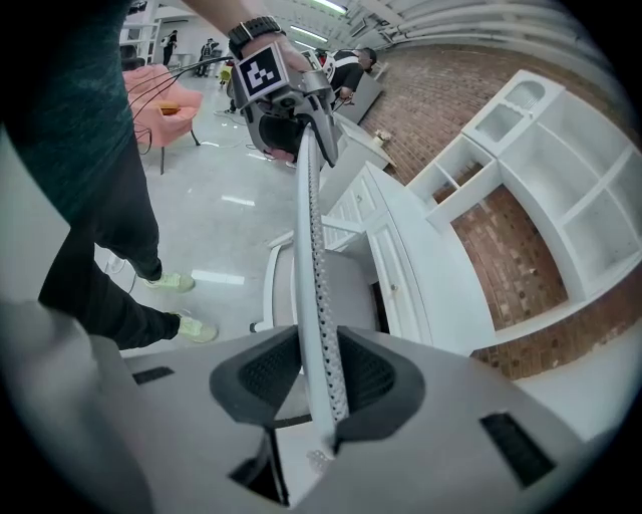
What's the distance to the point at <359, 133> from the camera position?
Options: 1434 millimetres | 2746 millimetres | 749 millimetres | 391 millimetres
1434 millimetres
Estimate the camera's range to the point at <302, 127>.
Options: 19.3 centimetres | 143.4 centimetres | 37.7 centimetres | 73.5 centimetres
19.3 centimetres
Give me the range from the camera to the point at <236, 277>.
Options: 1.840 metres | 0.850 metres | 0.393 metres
0.850 metres
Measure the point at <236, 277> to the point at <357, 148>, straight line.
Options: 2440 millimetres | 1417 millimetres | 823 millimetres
1417 millimetres
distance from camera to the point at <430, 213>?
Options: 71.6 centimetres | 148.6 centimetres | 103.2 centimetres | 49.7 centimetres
71.6 centimetres
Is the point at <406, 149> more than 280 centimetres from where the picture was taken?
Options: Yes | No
No
